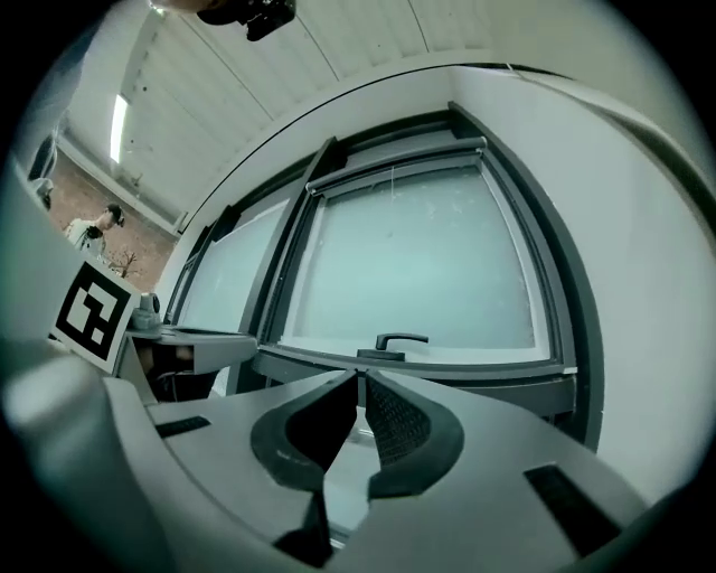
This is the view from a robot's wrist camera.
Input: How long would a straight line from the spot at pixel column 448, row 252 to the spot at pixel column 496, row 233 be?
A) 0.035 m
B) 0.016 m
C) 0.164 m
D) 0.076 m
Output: C
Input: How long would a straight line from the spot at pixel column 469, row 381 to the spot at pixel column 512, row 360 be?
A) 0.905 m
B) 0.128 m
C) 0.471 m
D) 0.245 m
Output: B
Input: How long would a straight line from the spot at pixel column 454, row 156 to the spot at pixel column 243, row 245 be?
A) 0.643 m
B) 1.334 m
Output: B
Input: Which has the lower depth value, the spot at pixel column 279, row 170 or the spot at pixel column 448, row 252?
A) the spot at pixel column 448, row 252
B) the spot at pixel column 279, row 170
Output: A
